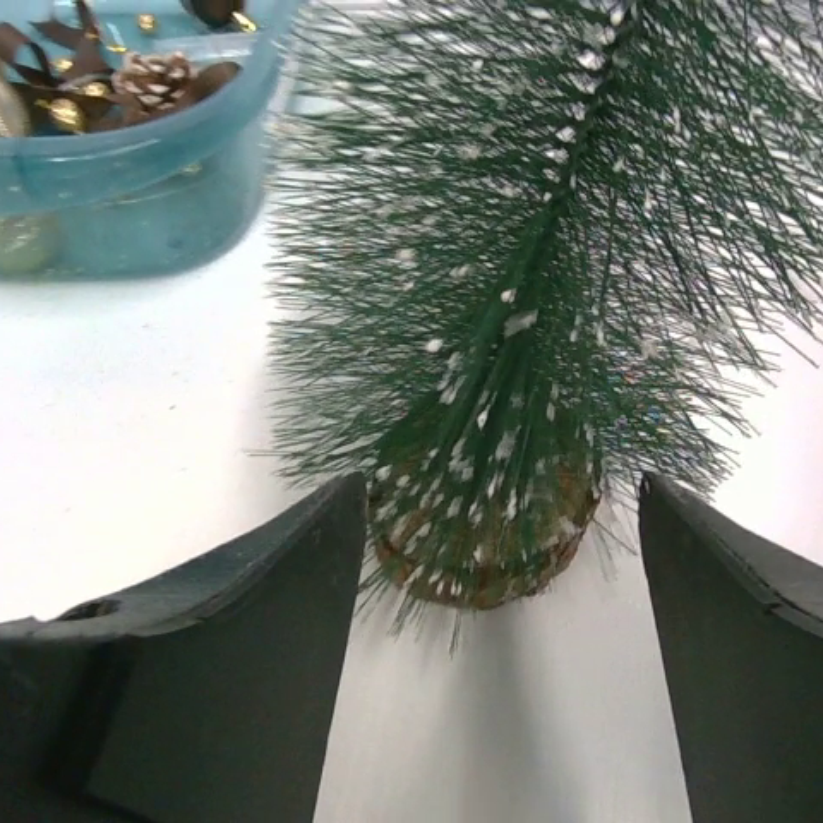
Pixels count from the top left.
(1) Which edge of the photo, right or left, is the pine cone seen at x=156, y=78 farther from?
Solution: right
(2) Which half of a non-mirrored copy of this photo contains the part of the blue tray seen at x=151, y=198, right or left?
Solution: left
